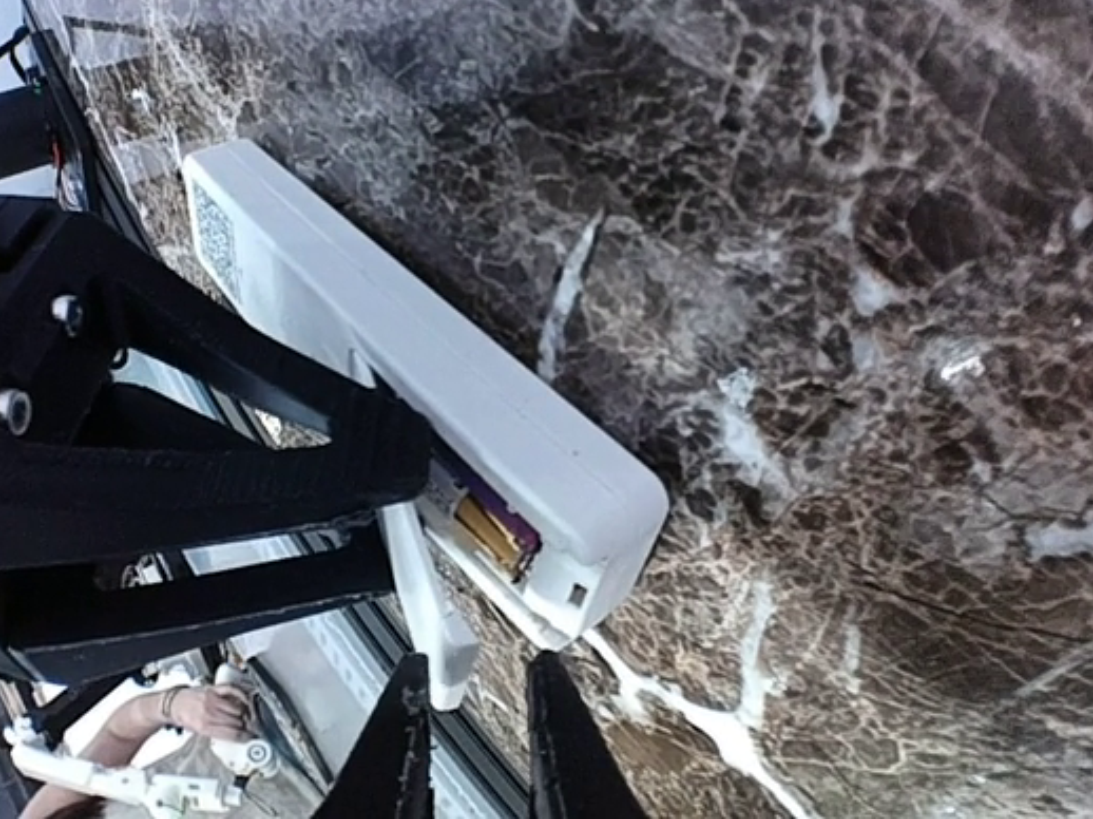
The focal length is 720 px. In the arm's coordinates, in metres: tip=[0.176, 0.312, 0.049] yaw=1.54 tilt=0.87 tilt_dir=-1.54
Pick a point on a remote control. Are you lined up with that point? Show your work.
Remote control: pixel (412, 345)
Spot straight below the gripper: (587, 602)
Gap right in the image ~ -0.046 m
Gap up in the image ~ 0.026 m
Image right, in the arm's axes = (cos(yaw), sin(yaw)) = (cos(1.54), sin(1.54)) = (0.031, 1.000)
Image up, in the arm's axes = (-sin(yaw), cos(yaw)) = (-1.000, 0.031)
Move = gap right * image right + gap up * image up = -0.046 * (0.031, 1.000) + 0.026 * (-1.000, 0.031) = (-0.027, -0.045) m
Target = tip + move = (0.176, 0.312) + (-0.027, -0.045) = (0.149, 0.267) m
Distance to move = sqrt((-0.027)**2 + (-0.045)**2) = 0.052 m
Lined up (within 0.02 m)? 0.052 >= 0.02, so no
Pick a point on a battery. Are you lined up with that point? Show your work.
Battery: pixel (492, 530)
Spot straight below the gripper: (587, 602)
Gap right in the image ~ -0.020 m
Gap up in the image ~ 0.003 m
Image right, in the arm's axes = (cos(yaw), sin(yaw)) = (cos(1.54), sin(1.54)) = (0.031, 1.000)
Image up, in the arm's axes = (-sin(yaw), cos(yaw)) = (-1.000, 0.031)
Move = gap right * image right + gap up * image up = -0.020 * (0.031, 1.000) + 0.003 * (-1.000, 0.031) = (-0.004, -0.020) m
Target = tip + move = (0.176, 0.312) + (-0.004, -0.020) = (0.172, 0.292) m
Distance to move = sqrt((-0.004)**2 + (-0.020)**2) = 0.02040 m
Lined up (within 0.02 m)? 0.02040 >= 0.02, so no
